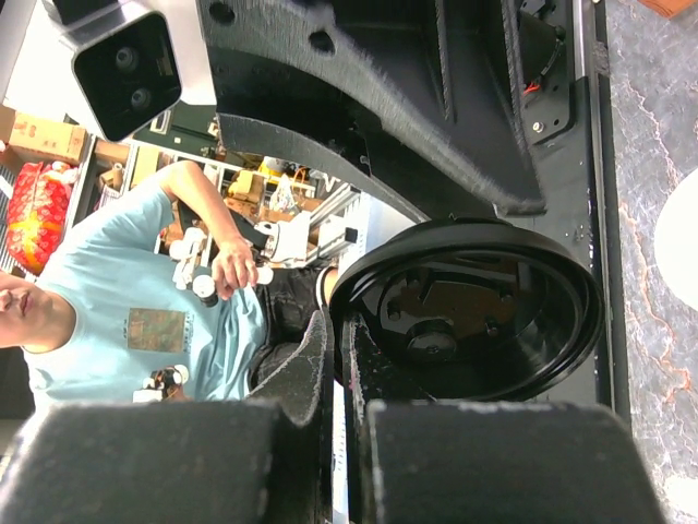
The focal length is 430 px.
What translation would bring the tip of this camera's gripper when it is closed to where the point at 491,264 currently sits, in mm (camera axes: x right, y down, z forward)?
(47, -20, -15)

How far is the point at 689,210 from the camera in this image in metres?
0.223

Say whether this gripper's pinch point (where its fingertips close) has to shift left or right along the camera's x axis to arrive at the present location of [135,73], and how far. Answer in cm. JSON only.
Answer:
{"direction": "left", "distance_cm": 8.0}

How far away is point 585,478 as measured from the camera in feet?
0.100

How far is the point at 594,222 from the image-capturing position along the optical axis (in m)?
0.378

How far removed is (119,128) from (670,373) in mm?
372

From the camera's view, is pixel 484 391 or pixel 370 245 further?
pixel 370 245

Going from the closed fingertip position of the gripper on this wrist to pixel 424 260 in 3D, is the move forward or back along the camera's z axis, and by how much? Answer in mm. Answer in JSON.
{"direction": "back", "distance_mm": 31}

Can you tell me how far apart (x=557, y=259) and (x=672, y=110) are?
12.32 inches

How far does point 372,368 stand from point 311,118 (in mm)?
109

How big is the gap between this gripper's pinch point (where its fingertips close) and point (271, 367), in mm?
858

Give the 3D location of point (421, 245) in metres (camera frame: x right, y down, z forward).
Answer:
(0.020, -0.005, 0.117)

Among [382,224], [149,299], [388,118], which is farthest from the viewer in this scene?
[149,299]

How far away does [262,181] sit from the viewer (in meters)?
3.769

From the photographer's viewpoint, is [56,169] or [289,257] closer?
[289,257]

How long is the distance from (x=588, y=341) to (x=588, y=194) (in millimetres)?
296

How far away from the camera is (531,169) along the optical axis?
0.125 m

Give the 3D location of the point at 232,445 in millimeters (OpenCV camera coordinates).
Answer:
(-9, 14, 32)

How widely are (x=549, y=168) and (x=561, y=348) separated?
34.2 centimetres

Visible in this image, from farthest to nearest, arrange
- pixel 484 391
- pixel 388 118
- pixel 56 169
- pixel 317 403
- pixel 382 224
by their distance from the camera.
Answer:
pixel 56 169 > pixel 382 224 > pixel 484 391 > pixel 388 118 > pixel 317 403

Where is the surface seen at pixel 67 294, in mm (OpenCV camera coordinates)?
(-581, 65, 877)

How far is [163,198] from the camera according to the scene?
945mm

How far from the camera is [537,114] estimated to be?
45.3 cm

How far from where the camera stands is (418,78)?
0.131 meters

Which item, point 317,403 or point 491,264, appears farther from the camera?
point 491,264

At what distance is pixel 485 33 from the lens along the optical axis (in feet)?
0.463

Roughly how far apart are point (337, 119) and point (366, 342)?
9.3 centimetres
